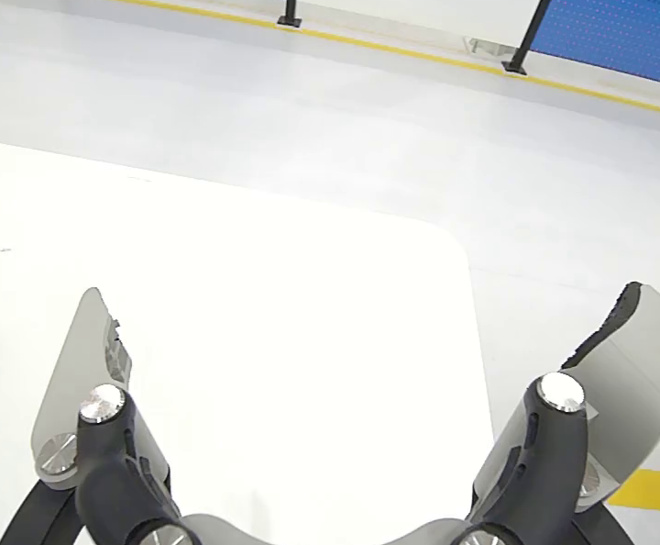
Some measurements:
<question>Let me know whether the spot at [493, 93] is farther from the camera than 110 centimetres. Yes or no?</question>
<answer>Yes.</answer>
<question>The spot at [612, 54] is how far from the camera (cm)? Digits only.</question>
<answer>257.1</answer>
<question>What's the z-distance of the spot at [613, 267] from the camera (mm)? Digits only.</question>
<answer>1636</answer>
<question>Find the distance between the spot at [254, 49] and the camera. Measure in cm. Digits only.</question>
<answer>239.1</answer>
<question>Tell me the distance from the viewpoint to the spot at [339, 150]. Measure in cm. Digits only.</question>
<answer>186.7</answer>
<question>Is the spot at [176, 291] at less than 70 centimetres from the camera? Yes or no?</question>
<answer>Yes.</answer>
